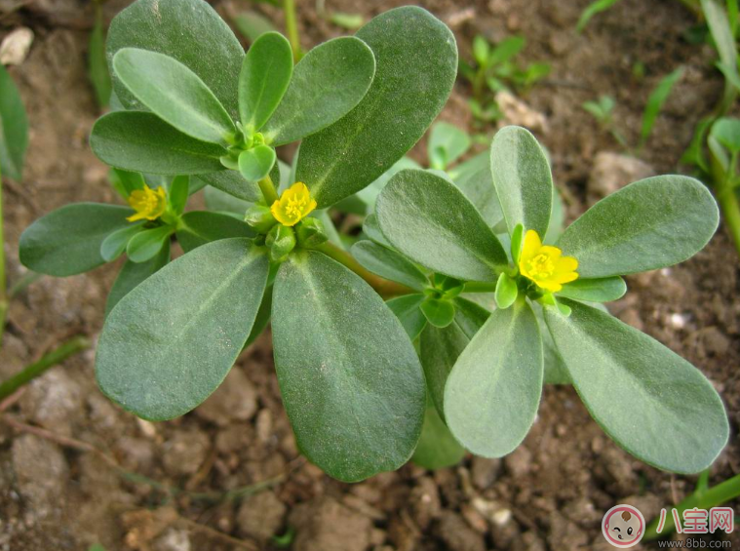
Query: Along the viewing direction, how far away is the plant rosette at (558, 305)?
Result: Roughly 109 millimetres
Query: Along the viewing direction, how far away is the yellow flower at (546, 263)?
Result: Roughly 108 millimetres
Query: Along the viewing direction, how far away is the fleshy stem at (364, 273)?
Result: Roughly 123 millimetres
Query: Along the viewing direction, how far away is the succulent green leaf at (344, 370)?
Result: Roughly 107 millimetres
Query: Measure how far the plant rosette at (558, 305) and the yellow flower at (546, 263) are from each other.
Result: Roughly 5 millimetres
